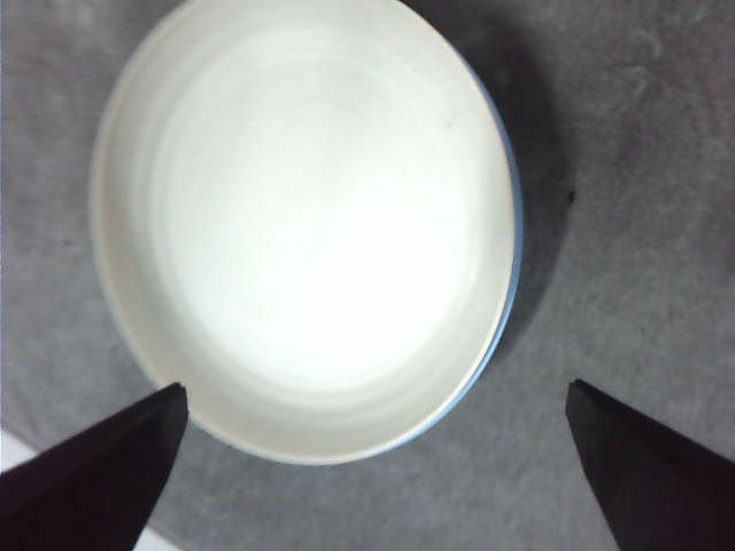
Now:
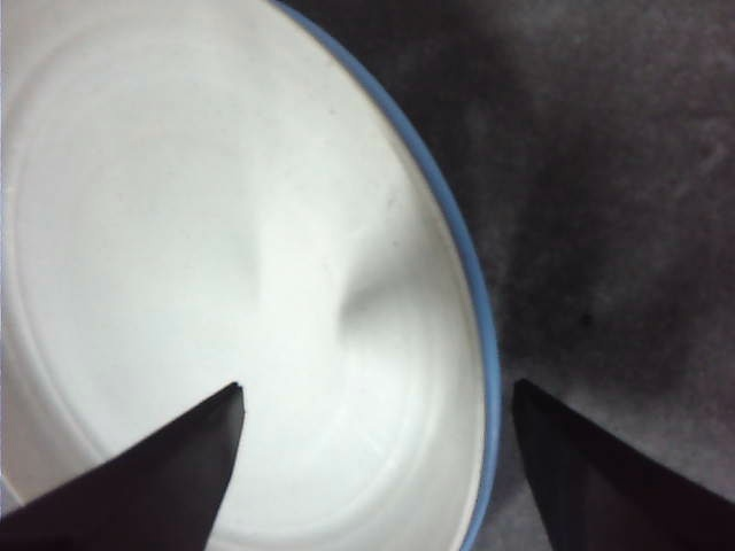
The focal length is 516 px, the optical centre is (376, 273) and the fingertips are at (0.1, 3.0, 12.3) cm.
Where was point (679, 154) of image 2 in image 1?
[620, 88]
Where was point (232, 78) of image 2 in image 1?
[350, 53]
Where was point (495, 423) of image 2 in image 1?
[518, 267]
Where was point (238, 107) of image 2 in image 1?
[351, 72]
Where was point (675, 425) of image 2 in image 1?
[629, 256]
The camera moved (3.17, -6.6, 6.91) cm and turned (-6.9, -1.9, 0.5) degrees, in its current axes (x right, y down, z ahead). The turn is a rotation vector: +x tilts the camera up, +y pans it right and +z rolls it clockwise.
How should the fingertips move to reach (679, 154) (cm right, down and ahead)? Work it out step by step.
Same point in image 1: (620, 88)
Lens distortion: small
Corrected for the turn = (620, 88) rotated by (6.9, 1.9, -0.5) degrees = (653, 8)
Shift in y = 8 − 154 = -146 px
Pixels from centre = 8 − 273 = -265 px
Depth = (focal length × move down − pixels from centre × move ahead) ÷ shift = (516 × (-6.6) − (-265) × 6.91) ÷ (-146) = (-3405.6 − (-1831.15)) ÷ (-146) = -1574.45 ÷ (-146) = 10.8 cm
Right of the camera = (x − centre x) × depth ÷ focal length = (679 − 376) × 10.8 ÷ 516 = 6.3 cm
Down from the camera = (y − centre y) × depth ÷ focal length = (154 − 273) × 10.8 ÷ 516 = -2.5 cm
Offset = (right, down, depth) − fingertips = (6.3, -2.5, 10.8) − (0.1, 3.0, 12.3) = (6.2, -5.5, -1.5) cm
Is that point where the fingertips would close? no
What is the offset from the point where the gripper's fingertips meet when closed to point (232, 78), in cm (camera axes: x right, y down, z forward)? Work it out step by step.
Same point in image 1: (350, 53)
Lens distortion: small
Corrected for the turn = (350, 53) rotated by (6.9, 1.9, -0.5) degrees = (364, -24)
Shift in x = 364 − 232 = 132 px
Pixels from centre = 364 − 376 = -12 px
Depth = (focal length × move right − pixels from centre × move ahead) ÷ shift = (516 × 3.17 − (-12) × 6.91) ÷ 132 = (1635.72 − (-82.92)) ÷ 132 = 1718.64 ÷ 132 = 13.0 cm
Right of the camera = (x − centre x) × depth ÷ focal length = (232 − 376) × 13.0 ÷ 516 = -3.6 cm
Down from the camera = (y − centre y) × depth ÷ focal length = (78 − 273) × 13.0 ÷ 516 = -4.9 cm
Offset = (right, down, depth) − fingertips = (-3.6, -4.9, 13.0) − (0.1, 3.0, 12.3) = (-3.7, -7.9, 0.7) cm
Is that point where the fingertips would close? no
